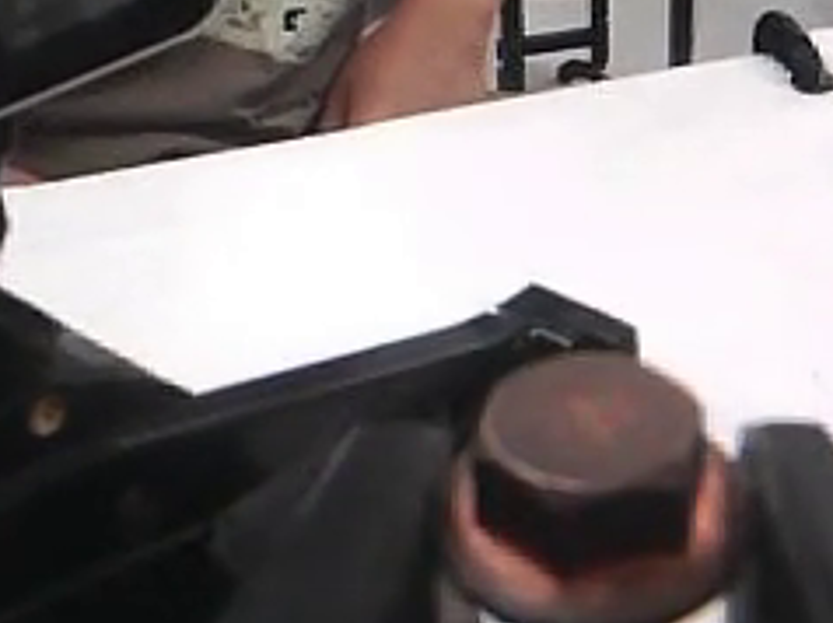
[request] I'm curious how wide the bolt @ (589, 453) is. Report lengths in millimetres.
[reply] roughly 15 millimetres
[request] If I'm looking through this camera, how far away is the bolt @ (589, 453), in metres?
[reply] roughly 0.110 metres
